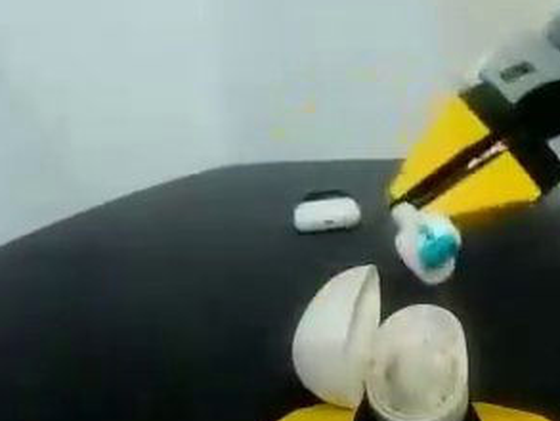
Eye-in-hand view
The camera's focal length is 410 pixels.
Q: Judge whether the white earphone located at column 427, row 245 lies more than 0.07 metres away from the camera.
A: Yes.
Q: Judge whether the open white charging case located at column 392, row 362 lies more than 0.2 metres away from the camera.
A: No.
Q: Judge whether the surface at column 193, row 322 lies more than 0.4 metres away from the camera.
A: No.
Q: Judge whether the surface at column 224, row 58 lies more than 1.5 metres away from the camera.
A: No.
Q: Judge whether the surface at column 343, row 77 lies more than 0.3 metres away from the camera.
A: Yes.
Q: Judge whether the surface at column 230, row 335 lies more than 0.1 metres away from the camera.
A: Yes.
